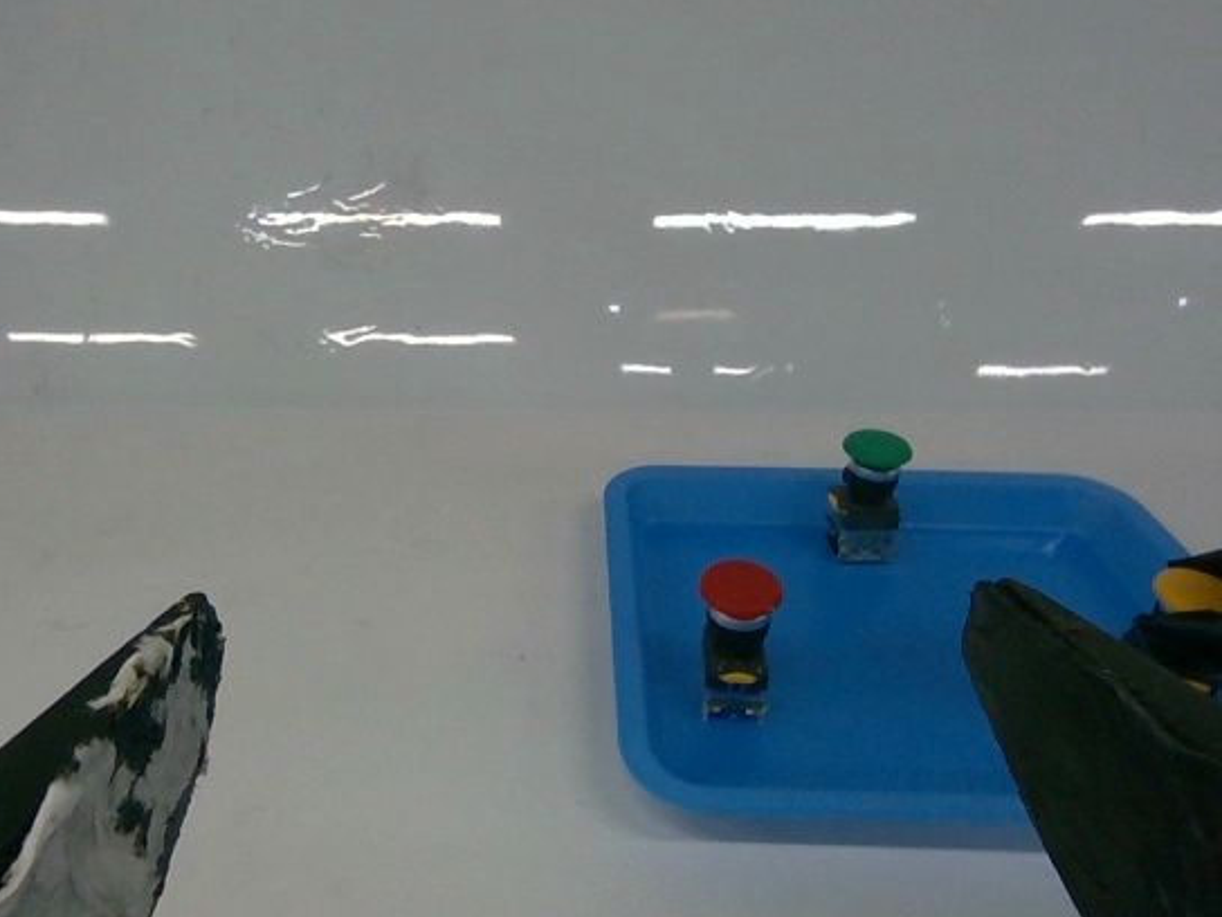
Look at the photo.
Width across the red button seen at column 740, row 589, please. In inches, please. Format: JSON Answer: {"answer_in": 1.4}
